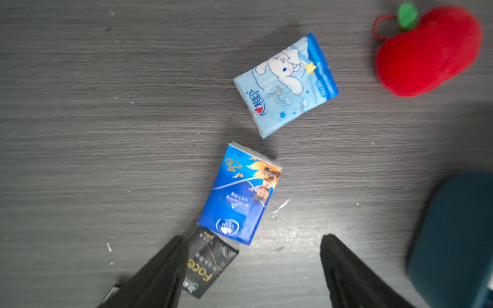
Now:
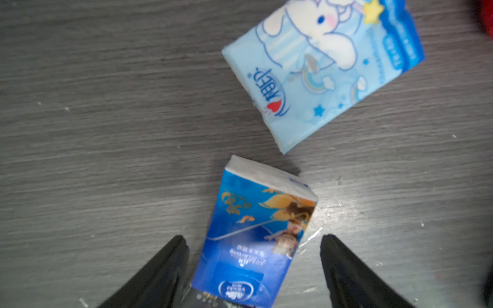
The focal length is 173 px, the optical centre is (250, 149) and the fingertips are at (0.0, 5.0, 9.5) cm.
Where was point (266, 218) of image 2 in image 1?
[250, 175]
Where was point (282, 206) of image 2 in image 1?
[260, 169]
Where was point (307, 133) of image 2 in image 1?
[277, 126]
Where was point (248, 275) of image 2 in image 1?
[236, 215]
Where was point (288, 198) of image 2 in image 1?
[264, 164]
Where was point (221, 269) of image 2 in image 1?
[219, 209]
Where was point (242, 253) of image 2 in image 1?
[233, 198]
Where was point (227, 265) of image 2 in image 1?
[223, 206]
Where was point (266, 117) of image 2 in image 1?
[254, 115]
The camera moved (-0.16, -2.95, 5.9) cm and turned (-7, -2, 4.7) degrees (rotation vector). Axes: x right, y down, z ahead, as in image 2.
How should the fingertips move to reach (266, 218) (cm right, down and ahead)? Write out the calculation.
Same point in image 1: (250, 175)
Lens distortion: small
Corrected for the turn = (250, 175) rotated by (7, 2, -4.7) degrees = (257, 153)
Disparity in y = 153 - 218 = -65 px
Pixels from centre = 153 - 149 = 4 px
Depth = (focal length * move down - pixels from centre * move ahead) / disparity = (173 * (-2.95) - 4 * 5.9) / (-65) = (-510.35 - 23.6) / (-65) = -533.95 / (-65) = 8.2 cm
Right of the camera ~ 0.8 cm
Down from the camera ~ 3.1 cm
Offset = (right, down, depth) - fingertips = (0.8, 3.1, 8.2) - (0.0, 5.0, 9.5) = (0.8, -1.9, -1.3) cm
If I closed now, would that point be between the fingertips? no
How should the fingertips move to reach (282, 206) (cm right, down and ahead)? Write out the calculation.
Same point in image 1: (260, 169)
Lens distortion: small
Corrected for the turn = (260, 169) rotated by (7, 2, -4.7) degrees = (267, 147)
Disparity in y = 147 - 206 = -59 px
Pixels from centre = 147 - 149 = -2 px
Depth = (focal length * move down - pixels from centre * move ahead) / disparity = (173 * (-2.95) - (-2) * 5.9) / (-59) = (-510.35 - (-11.8)) / (-59) = -498.55 / (-59) = 8.5 cm
Right of the camera ~ 1.6 cm
Down from the camera ~ 2.6 cm
Offset = (right, down, depth) - fingertips = (1.6, 2.6, 8.5) - (0.0, 5.0, 9.5) = (1.6, -2.4, -1.0) cm
If I closed now, would that point be between the fingertips? no
